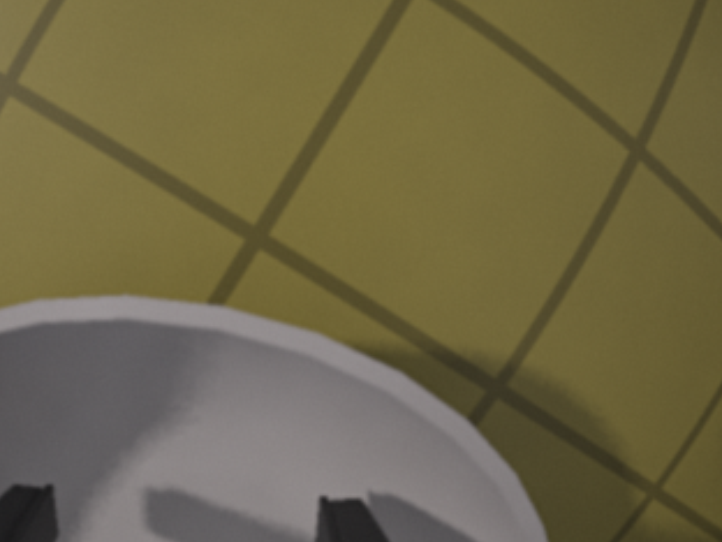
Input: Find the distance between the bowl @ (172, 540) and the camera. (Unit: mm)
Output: 117 mm
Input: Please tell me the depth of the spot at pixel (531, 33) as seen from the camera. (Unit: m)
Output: 0.114 m
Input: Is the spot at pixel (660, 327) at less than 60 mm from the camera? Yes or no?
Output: no
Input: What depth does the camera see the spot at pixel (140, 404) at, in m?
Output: 0.107 m
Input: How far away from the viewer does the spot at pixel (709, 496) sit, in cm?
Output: 14.2 cm
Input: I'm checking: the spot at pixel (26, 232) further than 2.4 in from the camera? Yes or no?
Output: yes
